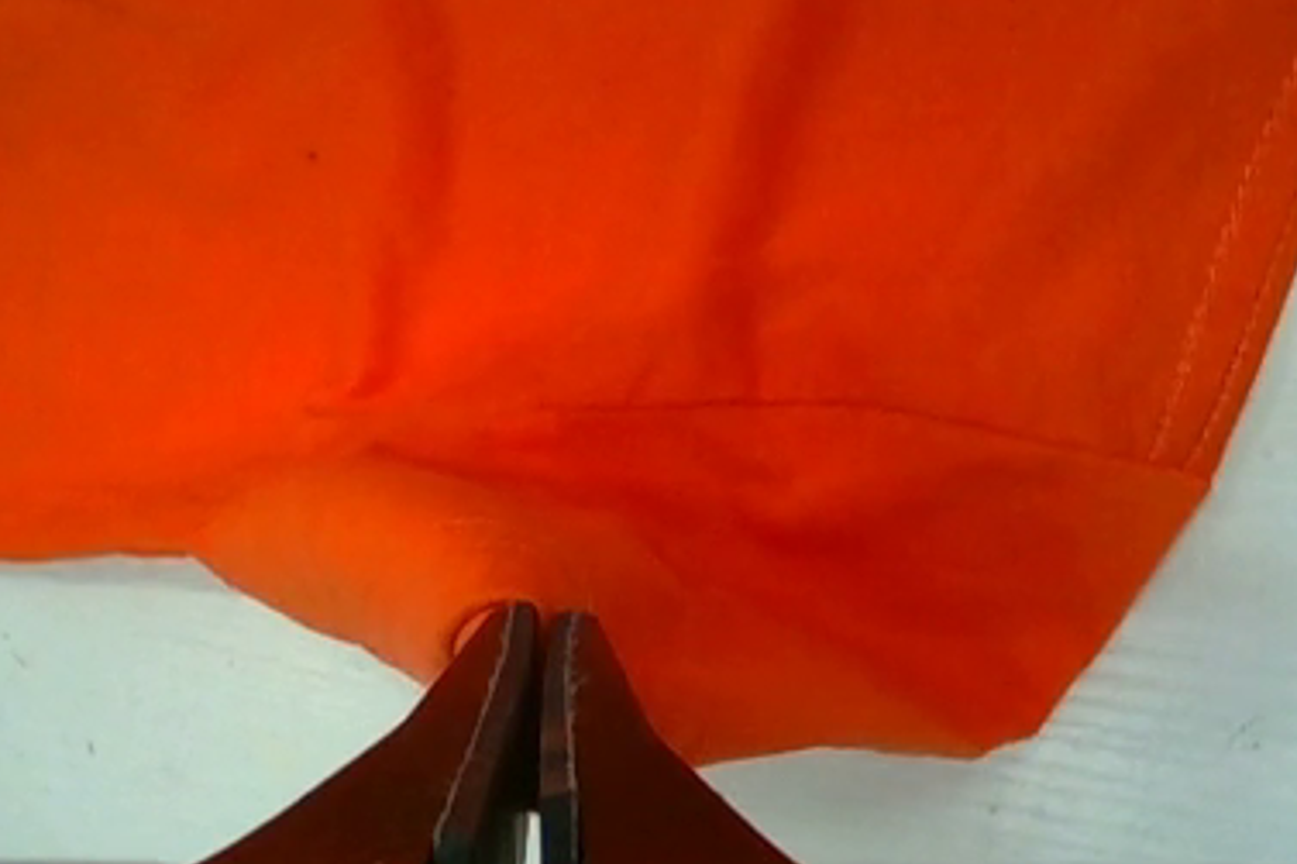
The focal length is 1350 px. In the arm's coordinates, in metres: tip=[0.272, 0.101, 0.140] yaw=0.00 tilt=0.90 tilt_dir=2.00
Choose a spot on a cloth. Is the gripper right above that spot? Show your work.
Cloth: at (679, 146)
Spot straight below the gripper: (858, 531)
Offset right in the picture: about -0.038 m
Offset up in the picture: about 0.074 m
Picture right, in the arm's axes = (cos(yaw), sin(yaw)) = (cos(0.00), sin(0.00)) = (1.000, 0.000)
Picture up, in the arm's axes = (-sin(yaw), cos(yaw)) = (0.000, 1.000)
Move = offset right * picture right + offset up * picture up = -0.038 * (1.000, 0.000) + 0.074 * (0.000, 1.000) = (-0.038, 0.074) m
New position = tip + move = (0.272, 0.101) + (-0.038, 0.074) = (0.234, 0.175) m
Distance to move = sqrt((-0.038)^2 + 0.074^2) = 0.083 m
Lined up (within 0.02 m)? 0.083 >= 0.02, so no
